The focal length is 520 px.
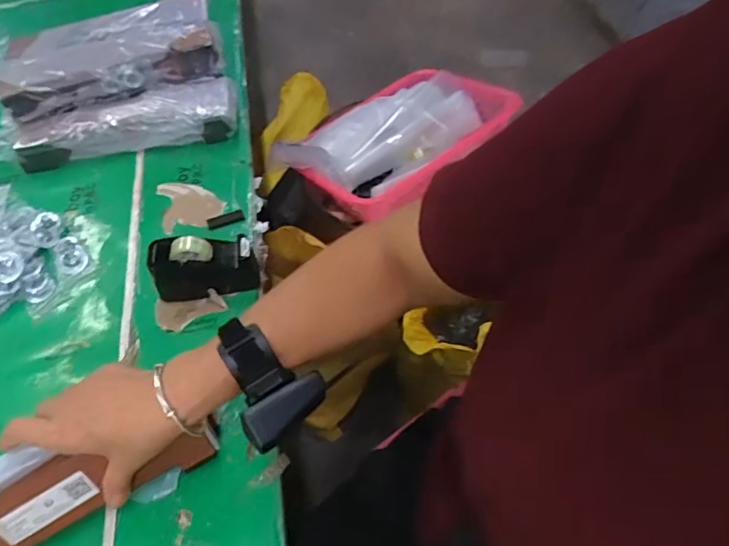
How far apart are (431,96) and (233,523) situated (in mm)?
714

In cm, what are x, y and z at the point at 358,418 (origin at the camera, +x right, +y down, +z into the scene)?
(-1.3, 30.7, 110.9)

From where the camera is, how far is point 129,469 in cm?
40.8

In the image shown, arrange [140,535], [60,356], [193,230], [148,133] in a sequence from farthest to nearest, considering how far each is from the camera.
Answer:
[148,133]
[193,230]
[60,356]
[140,535]

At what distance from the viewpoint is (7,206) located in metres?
0.645

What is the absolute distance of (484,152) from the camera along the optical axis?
1.058ft

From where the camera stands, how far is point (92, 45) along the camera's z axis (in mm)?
694

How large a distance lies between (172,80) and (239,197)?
0.207m

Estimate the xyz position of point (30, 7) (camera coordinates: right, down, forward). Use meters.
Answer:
(-0.631, -0.504, 0.948)

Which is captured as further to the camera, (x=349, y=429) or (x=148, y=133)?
(x=349, y=429)

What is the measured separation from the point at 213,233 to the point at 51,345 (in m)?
0.218

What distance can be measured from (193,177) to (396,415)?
27.19 inches

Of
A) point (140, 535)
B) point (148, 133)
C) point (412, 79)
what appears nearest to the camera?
point (140, 535)

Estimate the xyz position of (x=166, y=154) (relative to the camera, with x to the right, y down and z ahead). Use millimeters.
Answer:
(-278, -167, 715)

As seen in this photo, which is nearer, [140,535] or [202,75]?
[140,535]

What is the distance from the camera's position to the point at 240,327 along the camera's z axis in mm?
402

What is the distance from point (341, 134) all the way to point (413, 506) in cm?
58.8

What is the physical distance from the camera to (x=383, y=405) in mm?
1129

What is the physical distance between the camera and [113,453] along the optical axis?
1.302ft

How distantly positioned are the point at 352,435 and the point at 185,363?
0.754 m

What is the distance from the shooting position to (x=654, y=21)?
4.594ft

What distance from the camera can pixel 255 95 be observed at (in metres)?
1.653
